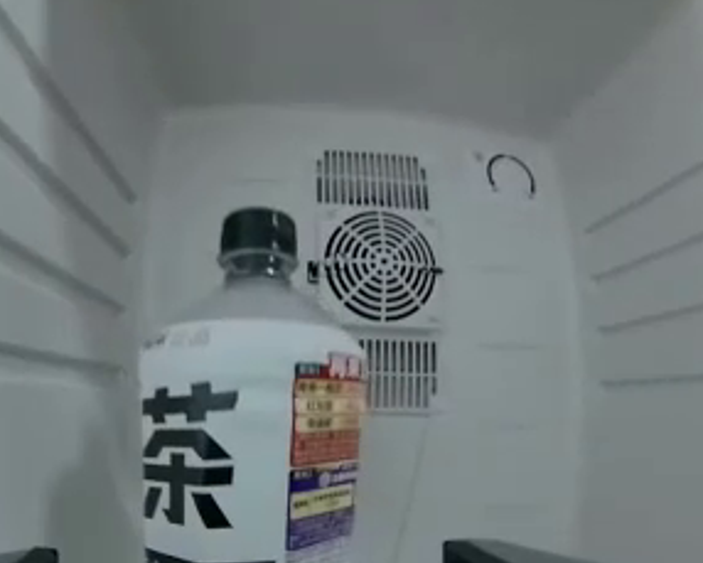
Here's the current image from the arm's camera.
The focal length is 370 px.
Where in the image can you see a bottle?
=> (234,539)
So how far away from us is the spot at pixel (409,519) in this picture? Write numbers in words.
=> twenty-three centimetres
